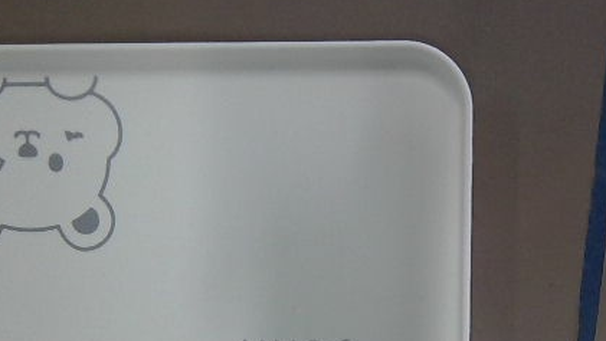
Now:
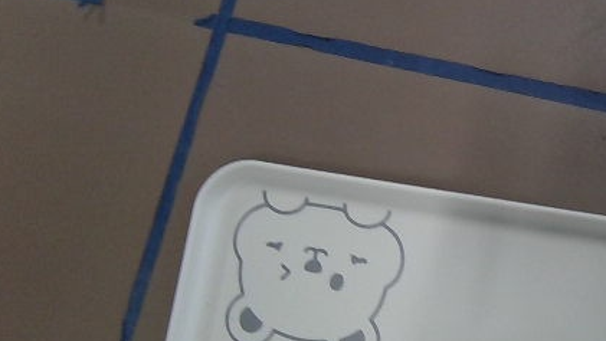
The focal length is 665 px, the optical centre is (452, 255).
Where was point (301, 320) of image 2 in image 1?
[28, 208]
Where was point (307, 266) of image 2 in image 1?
[21, 152]
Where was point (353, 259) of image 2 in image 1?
[68, 135]
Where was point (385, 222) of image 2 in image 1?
[93, 89]
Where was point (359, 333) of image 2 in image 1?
[90, 211]
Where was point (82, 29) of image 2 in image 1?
out of view
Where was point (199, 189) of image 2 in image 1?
out of view
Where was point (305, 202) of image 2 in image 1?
[4, 83]
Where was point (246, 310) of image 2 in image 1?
out of view
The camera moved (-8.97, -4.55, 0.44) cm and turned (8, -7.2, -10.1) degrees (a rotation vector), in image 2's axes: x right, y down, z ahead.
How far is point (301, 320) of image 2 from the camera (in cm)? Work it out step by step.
In image 1: (28, 208)
Lens distortion: small
Without the rotation = (28, 208) rotated by (-8, 7.2, 10.1) degrees = (145, 239)
Shift in x = 145 − 301 = -156 px
Pixels from centre = 145 − 452 = -307 px
Depth = (focal length × move right − pixels from centre × move ahead) ÷ shift = (665 × (-8.97) − (-307) × 0.44) ÷ (-156) = (-5965.05 − (-135.08)) ÷ (-156) = -5829.97 ÷ (-156) = 37.4 cm
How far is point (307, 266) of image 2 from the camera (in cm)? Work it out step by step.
In image 1: (21, 152)
Lens distortion: small
Without the rotation = (21, 152) rotated by (-8, 7.2, 10.1) degrees = (152, 188)
Shift in x = 152 − 307 = -155 px
Pixels from centre = 152 − 452 = -300 px
Depth = (focal length × move right − pixels from centre × move ahead) ÷ shift = (665 × (-8.97) − (-300) × 0.44) ÷ (-155) = (-5965.05 − (-132)) ÷ (-155) = -5833.05 ÷ (-155) = 37.6 cm
